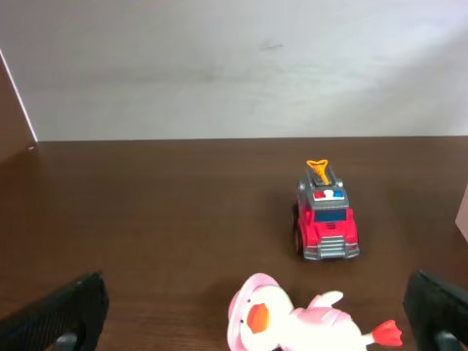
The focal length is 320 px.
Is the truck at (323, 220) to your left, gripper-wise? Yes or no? no
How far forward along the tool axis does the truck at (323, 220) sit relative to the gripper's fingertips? 20.5cm
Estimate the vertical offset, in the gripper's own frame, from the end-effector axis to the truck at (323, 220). 11.4cm down
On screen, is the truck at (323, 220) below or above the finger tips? above
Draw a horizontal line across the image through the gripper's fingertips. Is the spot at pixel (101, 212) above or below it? above
